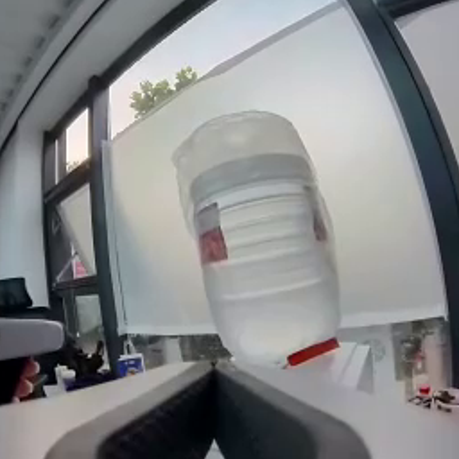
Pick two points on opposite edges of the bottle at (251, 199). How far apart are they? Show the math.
Actual span ≈ 42.1 cm
Endpoints: (228, 115), (294, 354)
Span in the image = √((294 - 228)² + (354 - 115)²) = 248 px
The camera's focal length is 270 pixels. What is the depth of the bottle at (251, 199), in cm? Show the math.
Depth = focal length · actual span / span in the image = 270 · 42.1 / 248 = 45.8 cm
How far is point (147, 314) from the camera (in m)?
1.451
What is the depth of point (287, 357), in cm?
40.1
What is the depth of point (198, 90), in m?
1.273
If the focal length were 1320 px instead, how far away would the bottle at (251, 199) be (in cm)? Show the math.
Depth = focal length · actual span / span in the image = 1320 · 42.1 / 248 = 224.1 cm
